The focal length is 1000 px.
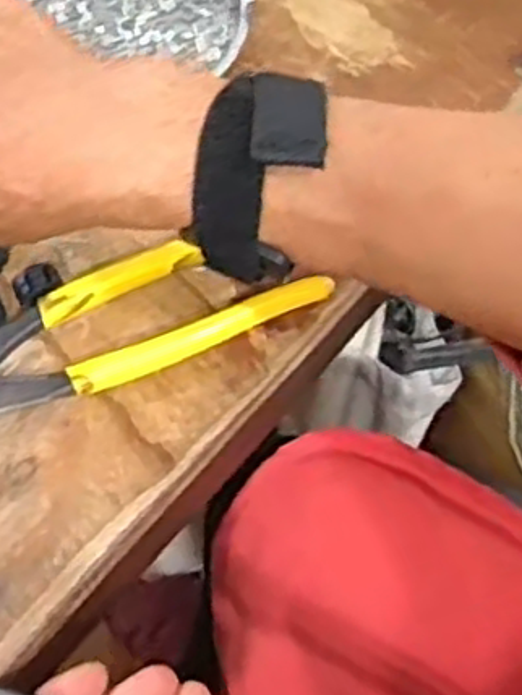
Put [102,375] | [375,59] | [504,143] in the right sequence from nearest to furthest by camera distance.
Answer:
1. [504,143]
2. [102,375]
3. [375,59]

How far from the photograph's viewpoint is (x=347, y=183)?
28.5 centimetres

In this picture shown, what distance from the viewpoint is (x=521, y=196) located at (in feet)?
0.909

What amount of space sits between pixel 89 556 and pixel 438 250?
6.30 inches

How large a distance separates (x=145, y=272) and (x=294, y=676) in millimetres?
230

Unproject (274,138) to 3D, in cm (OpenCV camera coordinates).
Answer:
(0.4, -5.7, 27.3)

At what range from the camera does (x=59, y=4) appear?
1.500 ft

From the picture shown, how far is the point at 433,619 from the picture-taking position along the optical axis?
47.2 centimetres

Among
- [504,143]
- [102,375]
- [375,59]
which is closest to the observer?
[504,143]

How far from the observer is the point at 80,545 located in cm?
34.6

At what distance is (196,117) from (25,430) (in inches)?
5.58

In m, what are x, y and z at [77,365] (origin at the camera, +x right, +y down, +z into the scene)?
(-0.068, 0.007, 0.367)

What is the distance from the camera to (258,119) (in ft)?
0.922

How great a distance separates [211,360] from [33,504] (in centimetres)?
8.5

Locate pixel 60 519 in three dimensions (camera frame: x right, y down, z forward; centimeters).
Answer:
(-7.1, 6.1, 34.9)

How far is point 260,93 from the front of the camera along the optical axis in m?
0.292

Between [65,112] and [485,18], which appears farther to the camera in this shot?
[485,18]

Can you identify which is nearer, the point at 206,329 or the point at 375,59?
the point at 206,329

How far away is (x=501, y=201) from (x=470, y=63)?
187 mm

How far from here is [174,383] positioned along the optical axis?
375 mm

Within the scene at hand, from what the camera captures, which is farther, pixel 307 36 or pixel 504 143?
pixel 307 36

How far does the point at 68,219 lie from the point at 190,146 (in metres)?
0.044

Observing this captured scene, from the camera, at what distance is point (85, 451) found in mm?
360
